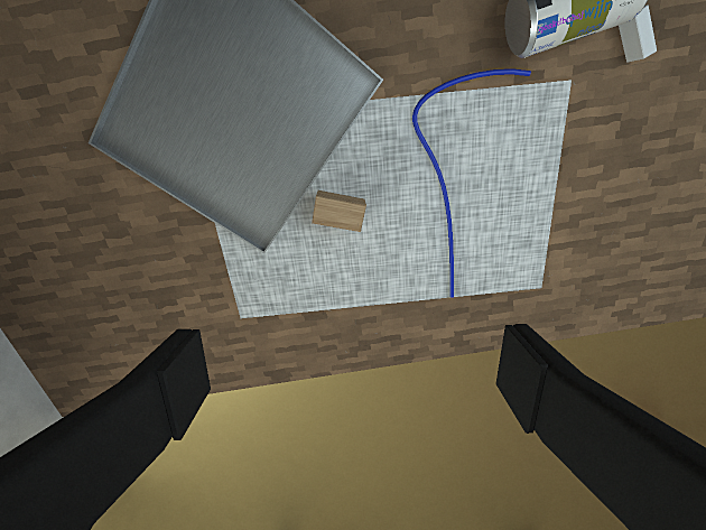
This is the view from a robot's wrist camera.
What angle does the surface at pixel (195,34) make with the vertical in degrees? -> 90
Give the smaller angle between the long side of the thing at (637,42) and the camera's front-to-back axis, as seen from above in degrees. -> 27
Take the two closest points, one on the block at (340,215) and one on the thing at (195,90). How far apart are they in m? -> 0.01
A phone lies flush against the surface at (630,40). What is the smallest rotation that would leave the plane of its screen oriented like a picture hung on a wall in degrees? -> 0
